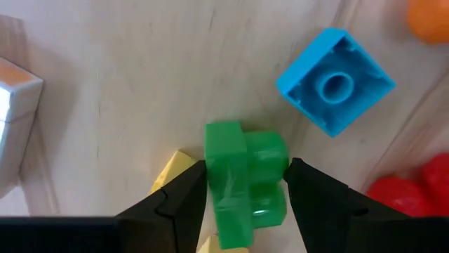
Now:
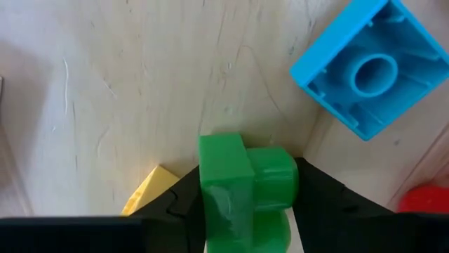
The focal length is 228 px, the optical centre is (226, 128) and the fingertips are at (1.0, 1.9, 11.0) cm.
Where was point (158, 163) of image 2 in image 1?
[178, 148]
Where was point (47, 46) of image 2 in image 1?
[81, 53]
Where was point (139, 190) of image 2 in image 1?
[163, 173]
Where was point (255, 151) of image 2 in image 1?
[252, 134]
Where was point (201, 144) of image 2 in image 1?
[207, 130]
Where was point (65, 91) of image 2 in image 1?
[93, 90]
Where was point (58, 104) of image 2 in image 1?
[87, 102]
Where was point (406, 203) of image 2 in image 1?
[373, 189]
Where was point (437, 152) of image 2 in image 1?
[395, 149]
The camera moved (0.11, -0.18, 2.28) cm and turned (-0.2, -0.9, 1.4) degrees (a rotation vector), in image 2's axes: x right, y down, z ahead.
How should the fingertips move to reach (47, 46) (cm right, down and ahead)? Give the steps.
Match in image 1: (81, 53)
Lens distortion: small
With the camera's turn undone = (81, 53) rotated by (0.2, 0.9, -1.4) degrees = (84, 56)
Disparity in x = 84 − 47 = 37 px
Pixels from centre = 84 − 226 = -142 px
Depth = (focal length × move right − pixels from centre × move ahead) / disparity = (228 × 0.11 − (-142) × 2.28) / 37 = (25.08 − (-323.76)) / 37 = 348.84 / 37 = 9.4 cm
Right of the camera = (x − centre x) × depth / focal length = (47 − 226) × 9.4 / 228 = -7.4 cm
Down from the camera = (y − centre y) × depth / focal length = (46 − 128) × 9.4 / 228 = -3.4 cm
Offset = (right, down, depth) − fingertips = (-7.4, -3.4, 9.4) − (1.0, 1.9, 11.0) = (-8.4, -5.3, -1.6) cm
If I closed now, would that point be between the fingertips? no
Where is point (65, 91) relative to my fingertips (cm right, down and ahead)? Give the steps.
Match in image 1: (93, 90)
Lens distortion: small
With the camera's turn undone = (93, 90) rotated by (0.2, 0.9, -1.4) degrees = (97, 93)
Disparity in x = 97 − 65 = 32 px
Pixels from centre = 97 − 226 = -129 px
Depth = (focal length × move right − pixels from centre × move ahead) / disparity = (228 × 0.11 − (-129) × 2.28) / 32 = (25.08 − (-294.12)) / 32 = 319.2 / 32 = 10.0 cm
Right of the camera = (x − centre x) × depth / focal length = (65 − 226) × 10.0 / 228 = -7.1 cm
Down from the camera = (y − centre y) × depth / focal length = (91 − 128) × 10.0 / 228 = -1.6 cm
Offset = (right, down, depth) − fingertips = (-7.1, -1.6, 10.0) − (1.0, 1.9, 11.0) = (-8.1, -3.5, -1.0) cm
If I closed now, would that point be between the fingertips? no
